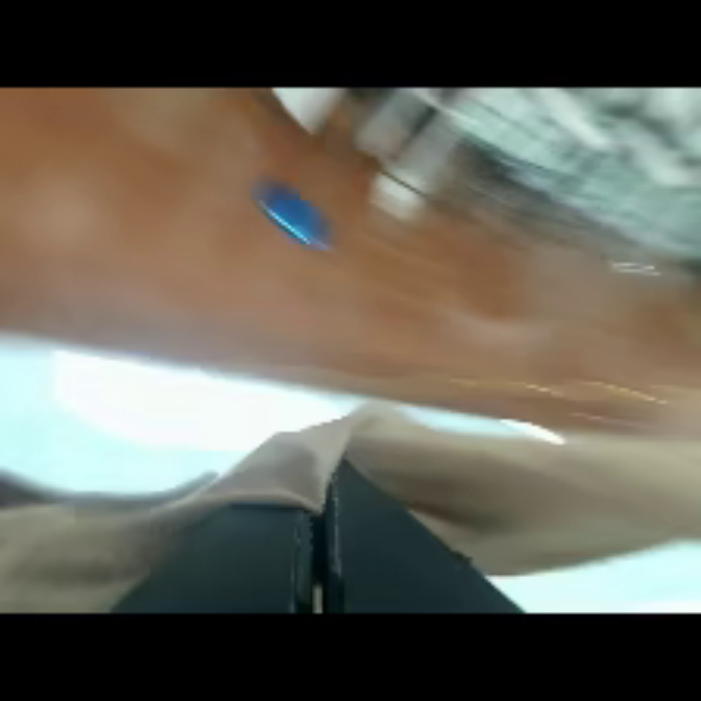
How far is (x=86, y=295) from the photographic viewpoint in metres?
0.769

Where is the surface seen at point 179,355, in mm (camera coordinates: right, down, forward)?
(-156, -8, 799)

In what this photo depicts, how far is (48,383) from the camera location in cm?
67.6

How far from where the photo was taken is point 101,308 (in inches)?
30.36

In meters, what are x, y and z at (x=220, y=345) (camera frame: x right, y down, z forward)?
(-0.119, -0.019, 0.846)

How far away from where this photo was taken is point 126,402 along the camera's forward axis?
0.718 m

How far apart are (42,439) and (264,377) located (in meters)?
0.280

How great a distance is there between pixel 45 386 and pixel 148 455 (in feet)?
0.366

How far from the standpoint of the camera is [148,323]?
0.799 m

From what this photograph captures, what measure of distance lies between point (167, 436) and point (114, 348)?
4.17 inches

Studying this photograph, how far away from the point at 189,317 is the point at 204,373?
3.01 inches

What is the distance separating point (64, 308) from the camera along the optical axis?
0.740 m

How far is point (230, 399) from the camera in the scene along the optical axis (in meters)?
0.805

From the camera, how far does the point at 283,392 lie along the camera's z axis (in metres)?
0.864

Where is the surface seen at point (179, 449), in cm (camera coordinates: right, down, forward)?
(-14.2, 8.3, 72.6)

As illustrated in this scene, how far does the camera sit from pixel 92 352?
73.0cm
